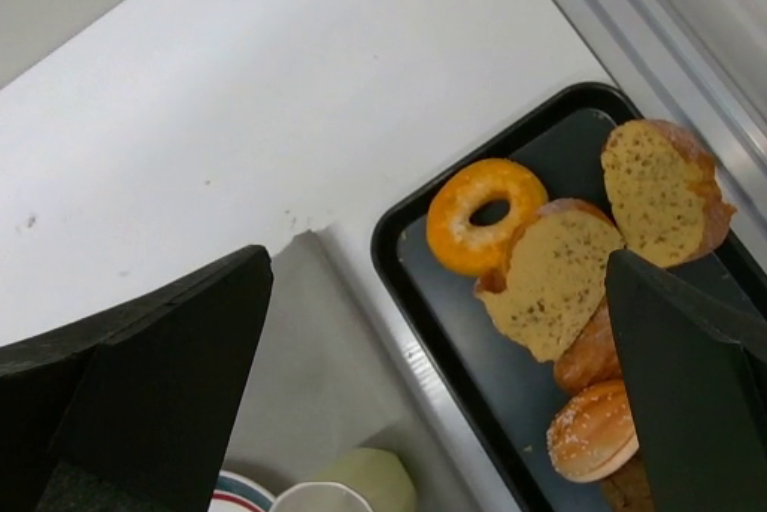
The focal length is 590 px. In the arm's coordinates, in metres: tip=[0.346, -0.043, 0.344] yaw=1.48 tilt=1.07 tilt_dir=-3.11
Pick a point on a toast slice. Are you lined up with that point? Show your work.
Toast slice: at (557, 278)
Where the gripper would land if lowered vertically: (533, 286)
Gap right in the picture ≈ 0.016 m
Gap up in the picture ≈ 0.007 m
Picture right, in the arm's axes = (cos(yaw), sin(yaw)) = (cos(1.48), sin(1.48)) = (0.091, 0.996)
Picture up, in the arm's axes = (-sin(yaw), cos(yaw)) = (-0.996, 0.091)
Move = gap right × picture right + gap up × picture up = 0.016 × (0.091, 0.996) + 0.007 × (-0.996, 0.091) = (-0.006, 0.017) m
Target = tip + move = (0.346, -0.043) + (-0.006, 0.017) = (0.340, -0.026) m
Length of the move = √((-0.006)² + 0.017²) = 0.018 m
Lined up (within 0.02 m)? 0.018 < 0.02, so yes
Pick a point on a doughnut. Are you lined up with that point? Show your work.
Doughnut: at (485, 214)
Where the gripper would land if lowered vertically: (533, 286)
Gap right in the picture ≈ -0.040 m
Gap up in the picture ≈ 0.059 m
Picture right, in the arm's axes = (cos(yaw), sin(yaw)) = (cos(1.48), sin(1.48)) = (0.091, 0.996)
Picture up, in the arm's axes = (-sin(yaw), cos(yaw)) = (-0.996, 0.091)
Move = gap right × picture right + gap up × picture up = -0.040 × (0.091, 0.996) + 0.059 × (-0.996, 0.091) = (-0.062, -0.034) m
Target = tip + move = (0.346, -0.043) + (-0.062, -0.034) = (0.284, -0.077) m
Length of the move = √((-0.062)² + (-0.034)²) = 0.071 m
Lined up (within 0.02 m)? 0.071 ≥ 0.02, so no
